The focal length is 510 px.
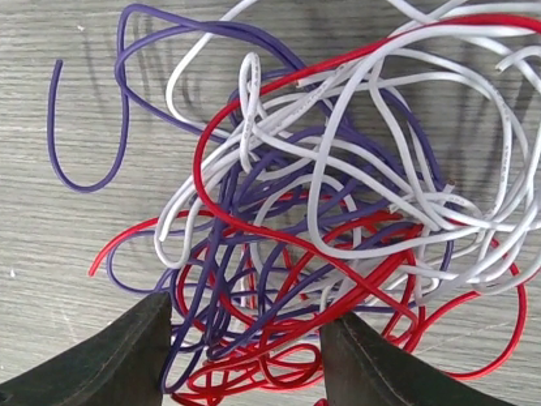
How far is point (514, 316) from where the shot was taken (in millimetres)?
169

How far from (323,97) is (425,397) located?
73 millimetres

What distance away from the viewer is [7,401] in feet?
0.222

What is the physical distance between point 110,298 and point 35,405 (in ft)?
0.502

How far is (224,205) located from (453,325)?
0.095 m

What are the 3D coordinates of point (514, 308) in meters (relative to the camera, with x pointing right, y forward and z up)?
(0.080, 0.168, -0.035)

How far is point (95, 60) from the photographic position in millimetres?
160

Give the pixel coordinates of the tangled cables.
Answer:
[357,193]

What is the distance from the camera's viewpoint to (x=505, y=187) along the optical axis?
0.456 feet

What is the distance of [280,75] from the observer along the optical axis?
0.140 m

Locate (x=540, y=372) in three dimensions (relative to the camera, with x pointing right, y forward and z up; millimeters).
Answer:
(95, 178, -60)

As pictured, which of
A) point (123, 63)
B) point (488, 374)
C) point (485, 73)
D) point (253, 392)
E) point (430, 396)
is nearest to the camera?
point (430, 396)

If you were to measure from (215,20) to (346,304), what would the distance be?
85mm

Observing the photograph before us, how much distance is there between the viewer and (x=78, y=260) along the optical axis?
208 mm

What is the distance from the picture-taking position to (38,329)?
0.240 meters

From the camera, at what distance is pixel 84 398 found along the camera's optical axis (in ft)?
0.235

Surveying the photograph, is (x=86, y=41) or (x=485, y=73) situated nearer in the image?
(x=485, y=73)

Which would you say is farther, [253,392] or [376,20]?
[253,392]
